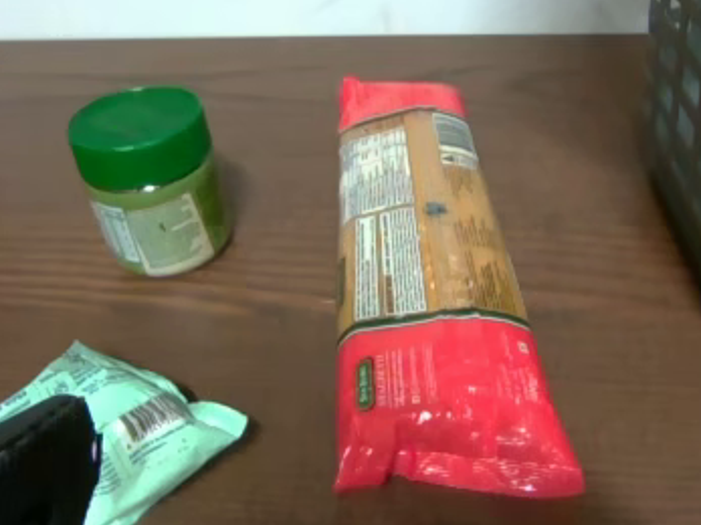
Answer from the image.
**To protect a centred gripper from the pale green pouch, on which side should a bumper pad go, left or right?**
left

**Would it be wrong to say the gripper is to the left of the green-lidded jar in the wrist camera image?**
yes

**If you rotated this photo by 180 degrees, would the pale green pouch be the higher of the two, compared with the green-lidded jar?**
yes

